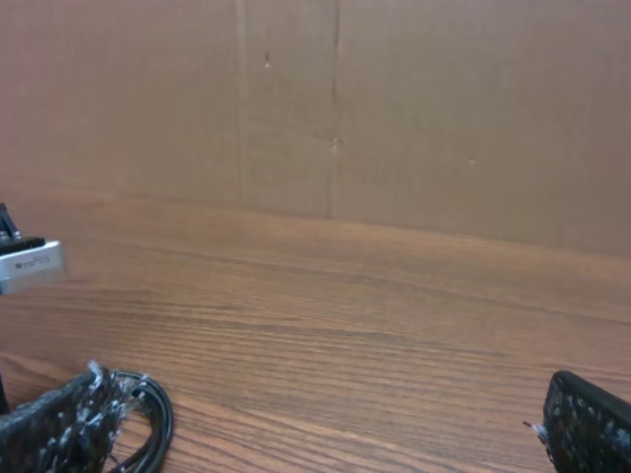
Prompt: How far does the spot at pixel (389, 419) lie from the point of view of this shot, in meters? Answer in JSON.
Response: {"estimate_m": 0.319}

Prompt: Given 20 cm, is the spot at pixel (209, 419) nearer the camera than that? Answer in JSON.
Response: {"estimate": false}

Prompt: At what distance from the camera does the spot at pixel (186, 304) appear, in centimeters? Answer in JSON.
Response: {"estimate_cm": 45.8}

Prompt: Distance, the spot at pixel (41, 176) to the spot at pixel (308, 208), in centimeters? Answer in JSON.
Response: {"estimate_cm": 51.5}

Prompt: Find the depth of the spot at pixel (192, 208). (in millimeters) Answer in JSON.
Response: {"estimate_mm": 707}

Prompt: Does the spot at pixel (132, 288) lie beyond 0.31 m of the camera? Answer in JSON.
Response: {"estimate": true}

